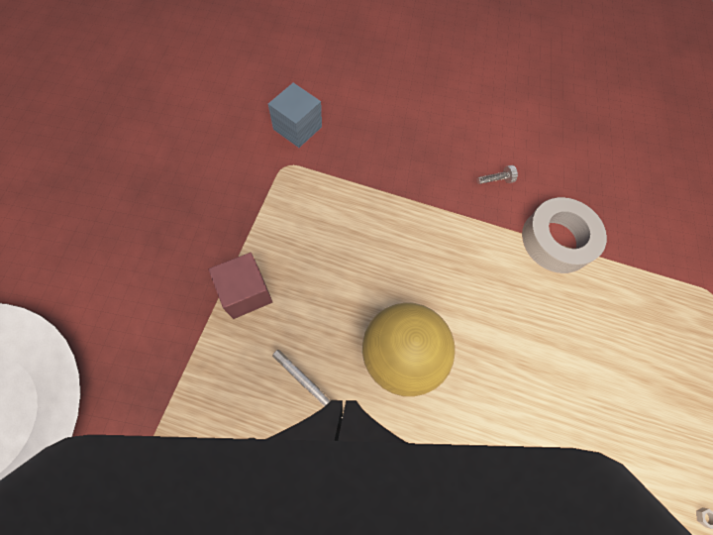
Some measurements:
Input: From the TCP, which is closer: the bolt or the ball?
Output: the ball
Input: Would the nut remain out ahead of the end effector after it moves 6.8 cm forward?
Output: yes
Input: Want to know: the spot at (284, 350) or the roll of tape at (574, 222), nearer the gripper tips?
Output: the spot at (284, 350)
Input: Is the robot's tool lined up with the block at (240, 285), allowing 4 cm of error?
Output: no
Input: teleop check: sideways distance from claw to the cube at (295, 114), in cm? A rough figure will do.
Output: left: 5 cm
Input: please estimate depth for the block at (240, 285)
[cm] A rough figure will do.
Output: ~26 cm
